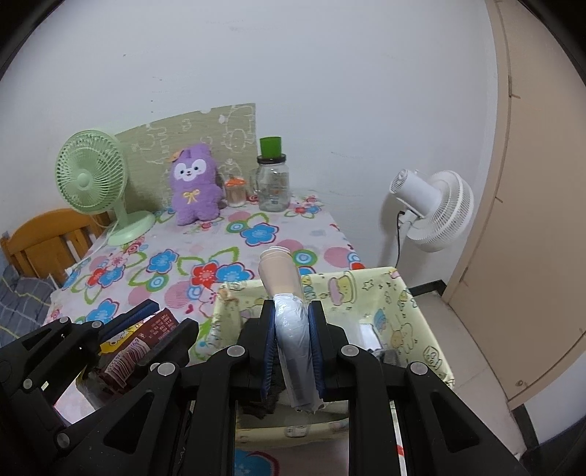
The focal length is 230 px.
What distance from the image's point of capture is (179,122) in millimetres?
505

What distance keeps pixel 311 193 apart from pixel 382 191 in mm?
287

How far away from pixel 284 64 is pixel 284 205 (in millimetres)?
410

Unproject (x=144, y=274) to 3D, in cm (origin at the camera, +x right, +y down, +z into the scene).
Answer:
(-29.9, 4.7, 38.7)

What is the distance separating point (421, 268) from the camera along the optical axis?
104.9cm

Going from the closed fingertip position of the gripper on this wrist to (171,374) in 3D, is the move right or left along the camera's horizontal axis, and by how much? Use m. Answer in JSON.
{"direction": "left", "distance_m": 0.042}

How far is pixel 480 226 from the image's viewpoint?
83.0 cm

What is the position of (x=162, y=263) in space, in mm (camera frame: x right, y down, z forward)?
(-267, 26, 414)

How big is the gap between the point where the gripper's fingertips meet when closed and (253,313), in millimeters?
131

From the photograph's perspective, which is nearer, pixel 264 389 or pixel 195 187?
pixel 264 389

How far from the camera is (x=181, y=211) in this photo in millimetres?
519

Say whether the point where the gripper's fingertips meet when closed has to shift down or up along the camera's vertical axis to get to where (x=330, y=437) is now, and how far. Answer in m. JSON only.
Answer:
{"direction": "down", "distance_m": 0.088}

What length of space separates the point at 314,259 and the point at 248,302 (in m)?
0.20

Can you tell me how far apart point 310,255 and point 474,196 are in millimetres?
983

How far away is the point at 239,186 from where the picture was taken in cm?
57.8

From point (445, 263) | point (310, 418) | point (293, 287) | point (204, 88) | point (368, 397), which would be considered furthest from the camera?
point (445, 263)

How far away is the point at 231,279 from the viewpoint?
1.225 feet

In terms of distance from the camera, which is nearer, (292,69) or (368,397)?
(368,397)

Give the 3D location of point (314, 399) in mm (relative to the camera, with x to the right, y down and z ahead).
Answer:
(12, 80, 102)

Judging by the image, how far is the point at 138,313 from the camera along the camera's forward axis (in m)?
0.11

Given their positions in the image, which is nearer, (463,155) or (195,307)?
(195,307)

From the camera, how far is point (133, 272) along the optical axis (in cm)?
38.9

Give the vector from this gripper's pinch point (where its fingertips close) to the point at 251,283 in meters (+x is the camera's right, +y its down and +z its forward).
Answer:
(-0.041, -0.003, 0.096)

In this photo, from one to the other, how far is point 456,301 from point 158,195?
5.108ft

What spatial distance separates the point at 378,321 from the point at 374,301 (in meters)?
0.03

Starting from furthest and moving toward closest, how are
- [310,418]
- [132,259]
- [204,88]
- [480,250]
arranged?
[480,250] → [204,88] → [132,259] → [310,418]

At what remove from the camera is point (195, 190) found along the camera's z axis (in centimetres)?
51.3
